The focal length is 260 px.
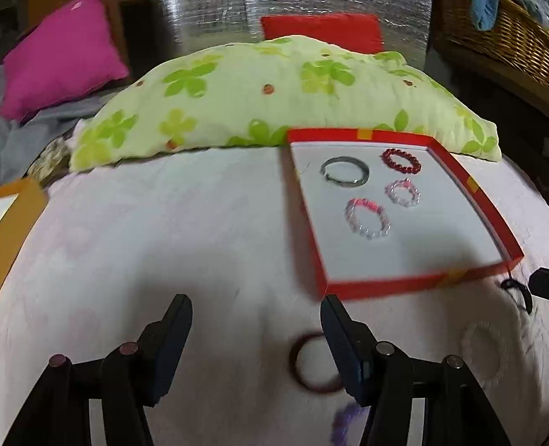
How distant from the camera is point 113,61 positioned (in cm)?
46.4

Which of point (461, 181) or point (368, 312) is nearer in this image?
point (368, 312)

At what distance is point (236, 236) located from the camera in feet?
0.835

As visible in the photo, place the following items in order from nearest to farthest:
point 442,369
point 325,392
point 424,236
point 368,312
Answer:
point 442,369 → point 325,392 → point 368,312 → point 424,236

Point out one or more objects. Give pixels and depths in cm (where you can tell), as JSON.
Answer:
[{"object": "red tray", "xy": [375, 287], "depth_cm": 18.5}, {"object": "brown ring", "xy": [311, 364]}]

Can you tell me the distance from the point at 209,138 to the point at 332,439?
1.292 feet

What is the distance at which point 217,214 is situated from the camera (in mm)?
277

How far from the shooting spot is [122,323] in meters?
0.180

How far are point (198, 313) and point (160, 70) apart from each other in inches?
18.15

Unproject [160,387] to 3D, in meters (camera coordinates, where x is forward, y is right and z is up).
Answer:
(0.063, -0.036, -0.053)

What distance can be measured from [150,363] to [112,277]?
19.2cm

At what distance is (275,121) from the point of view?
0.359m

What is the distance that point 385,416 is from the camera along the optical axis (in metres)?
0.047

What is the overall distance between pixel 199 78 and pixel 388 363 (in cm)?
43.1

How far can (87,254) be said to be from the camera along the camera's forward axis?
0.762 feet

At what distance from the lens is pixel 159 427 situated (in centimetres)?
12.3

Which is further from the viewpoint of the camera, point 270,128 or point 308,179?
point 270,128

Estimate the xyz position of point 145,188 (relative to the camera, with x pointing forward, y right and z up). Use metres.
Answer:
(0.319, -0.177, 0.050)
